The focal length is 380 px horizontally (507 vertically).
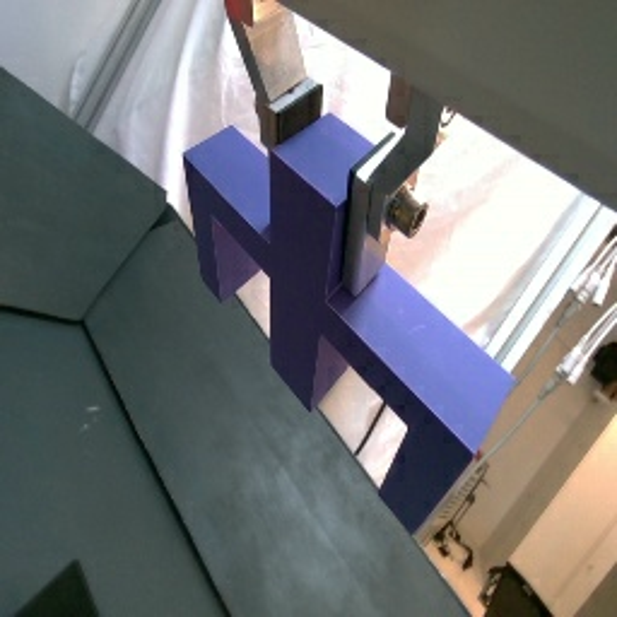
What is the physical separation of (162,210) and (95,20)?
20.92 inches

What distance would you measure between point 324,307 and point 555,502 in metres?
4.53

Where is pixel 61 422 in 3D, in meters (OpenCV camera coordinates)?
(-0.250, 0.087, 0.389)

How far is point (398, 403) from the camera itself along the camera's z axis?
0.435ft

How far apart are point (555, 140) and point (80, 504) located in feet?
1.33

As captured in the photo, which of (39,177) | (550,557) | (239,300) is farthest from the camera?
(550,557)

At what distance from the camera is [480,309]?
568mm

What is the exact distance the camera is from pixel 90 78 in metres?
0.90

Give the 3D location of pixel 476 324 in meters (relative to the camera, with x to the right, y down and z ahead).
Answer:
(0.264, 0.015, 0.568)

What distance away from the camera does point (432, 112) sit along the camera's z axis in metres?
0.09

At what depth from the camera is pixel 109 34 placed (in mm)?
900

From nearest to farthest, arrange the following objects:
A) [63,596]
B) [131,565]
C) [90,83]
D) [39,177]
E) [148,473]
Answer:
[63,596], [131,565], [148,473], [39,177], [90,83]

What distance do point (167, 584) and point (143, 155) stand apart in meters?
0.61

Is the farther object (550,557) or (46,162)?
(550,557)

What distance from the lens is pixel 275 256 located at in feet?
0.50

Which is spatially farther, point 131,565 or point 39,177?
point 39,177

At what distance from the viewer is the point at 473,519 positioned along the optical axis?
4.33 meters

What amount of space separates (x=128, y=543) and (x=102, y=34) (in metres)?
0.93

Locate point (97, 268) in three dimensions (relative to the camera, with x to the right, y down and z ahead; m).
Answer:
(-0.294, -0.046, 0.541)

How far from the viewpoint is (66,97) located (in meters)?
0.92

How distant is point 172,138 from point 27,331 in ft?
1.25

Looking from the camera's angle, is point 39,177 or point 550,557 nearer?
point 39,177

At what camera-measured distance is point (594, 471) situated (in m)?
3.65
